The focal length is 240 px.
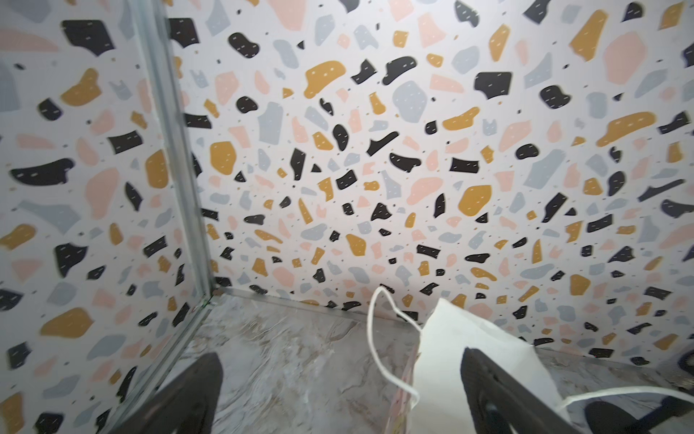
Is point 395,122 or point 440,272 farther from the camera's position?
point 440,272

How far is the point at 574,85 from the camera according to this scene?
1.225 feet

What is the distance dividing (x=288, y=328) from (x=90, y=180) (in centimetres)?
42.6

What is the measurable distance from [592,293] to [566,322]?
9.2 centimetres

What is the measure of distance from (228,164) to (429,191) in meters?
0.404

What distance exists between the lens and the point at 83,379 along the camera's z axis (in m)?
0.373

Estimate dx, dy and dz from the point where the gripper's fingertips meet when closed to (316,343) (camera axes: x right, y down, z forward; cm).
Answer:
(-5.8, 18.7, 45.2)

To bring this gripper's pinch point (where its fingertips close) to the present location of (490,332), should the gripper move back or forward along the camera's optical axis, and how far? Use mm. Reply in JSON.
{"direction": "forward", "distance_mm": 202}

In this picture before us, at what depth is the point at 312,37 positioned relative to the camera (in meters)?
0.376

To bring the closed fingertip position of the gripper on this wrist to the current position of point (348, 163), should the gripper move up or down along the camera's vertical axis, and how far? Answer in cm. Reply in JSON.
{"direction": "up", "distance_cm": 16.9}

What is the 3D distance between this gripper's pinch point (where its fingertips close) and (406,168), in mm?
416

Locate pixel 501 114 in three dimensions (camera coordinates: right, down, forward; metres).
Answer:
(0.263, -0.178, 0.402)

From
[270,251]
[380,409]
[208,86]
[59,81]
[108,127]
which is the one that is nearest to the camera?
[59,81]

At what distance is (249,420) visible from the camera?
16.33 inches

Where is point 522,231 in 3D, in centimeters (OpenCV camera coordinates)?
(36.8, 0.4, 49.5)

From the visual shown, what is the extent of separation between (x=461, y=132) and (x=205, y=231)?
57.4 centimetres

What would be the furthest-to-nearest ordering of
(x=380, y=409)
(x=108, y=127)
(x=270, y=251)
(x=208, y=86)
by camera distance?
(x=270, y=251) → (x=380, y=409) → (x=208, y=86) → (x=108, y=127)

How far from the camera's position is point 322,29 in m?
0.371

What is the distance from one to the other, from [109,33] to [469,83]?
0.526 metres

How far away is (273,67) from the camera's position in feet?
1.312

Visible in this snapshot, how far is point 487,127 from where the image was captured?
0.413 meters

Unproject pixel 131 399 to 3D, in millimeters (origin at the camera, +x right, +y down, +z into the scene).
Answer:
(-404, 301, 460)

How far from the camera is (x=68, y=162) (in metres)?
0.313

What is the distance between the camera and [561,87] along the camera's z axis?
376mm

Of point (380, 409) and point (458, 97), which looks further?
point (380, 409)

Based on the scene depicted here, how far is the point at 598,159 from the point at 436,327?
16.40 inches
